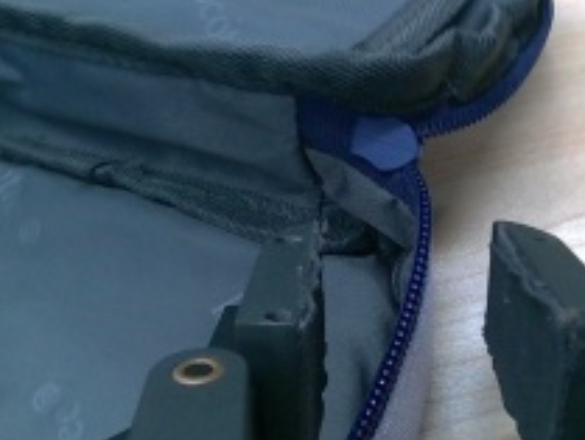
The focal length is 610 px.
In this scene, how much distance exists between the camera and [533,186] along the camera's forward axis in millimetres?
146

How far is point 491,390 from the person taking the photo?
12.8cm

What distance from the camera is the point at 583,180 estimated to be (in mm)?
143

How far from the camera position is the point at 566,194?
0.14 meters

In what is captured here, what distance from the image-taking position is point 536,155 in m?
0.15

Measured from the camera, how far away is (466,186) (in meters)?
0.15

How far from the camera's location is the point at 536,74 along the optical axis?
0.524ft

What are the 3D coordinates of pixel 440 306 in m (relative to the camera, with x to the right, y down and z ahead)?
(0.035, 0.020, 0.139)

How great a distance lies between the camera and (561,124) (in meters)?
0.15

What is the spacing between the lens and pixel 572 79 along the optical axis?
0.16 m
